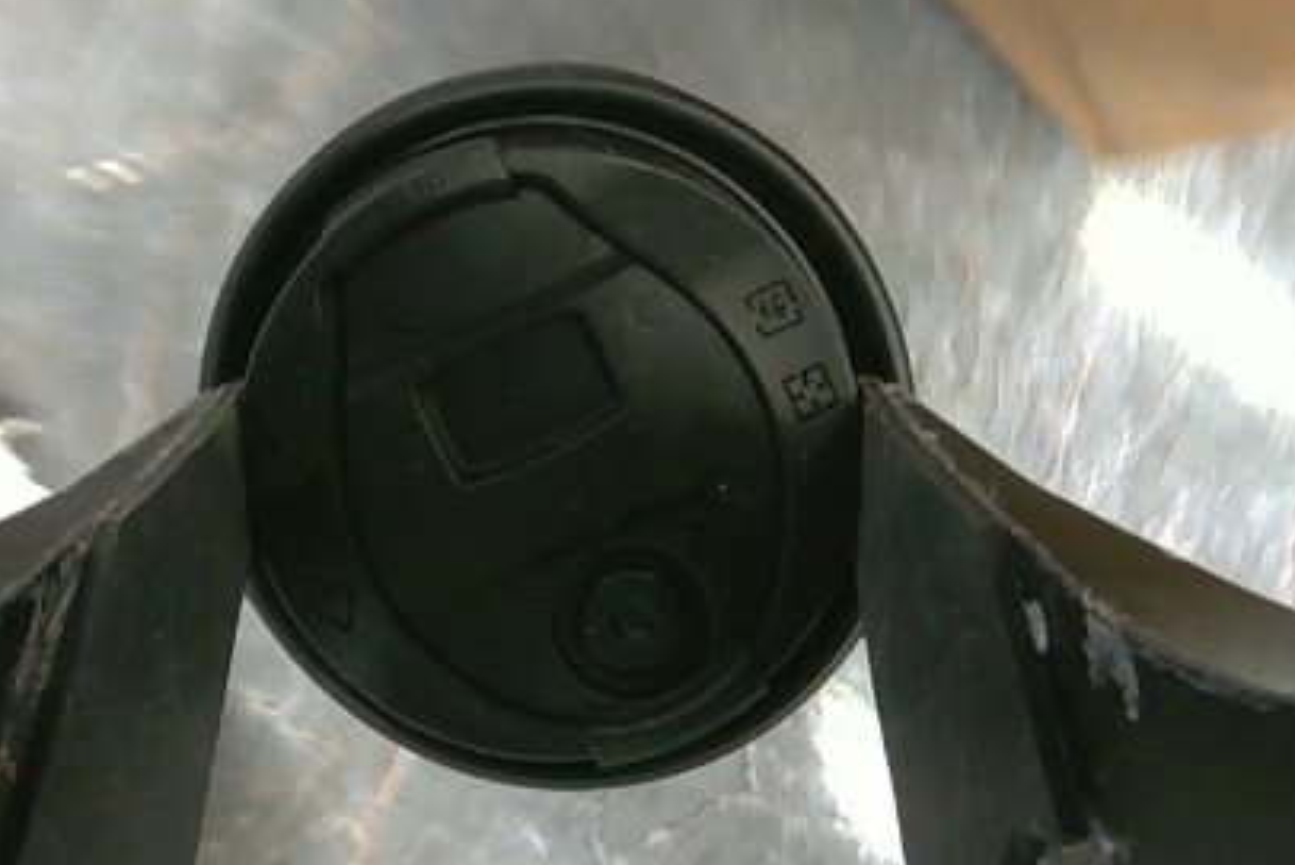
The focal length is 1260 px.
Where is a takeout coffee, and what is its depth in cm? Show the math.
Position in the image: (547, 422)
Edge pixels: (478, 774), (609, 74)
Span in the image = √((609 - 478)² + (774 - 74)²) = 712 px
Real span ≈ 8.3 cm
Distance = focal length · real span / span in the image = 1260 · 8.3 / 712 = 14.7 cm
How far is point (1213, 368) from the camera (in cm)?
27.1
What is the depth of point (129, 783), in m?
0.103
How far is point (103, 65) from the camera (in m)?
0.293
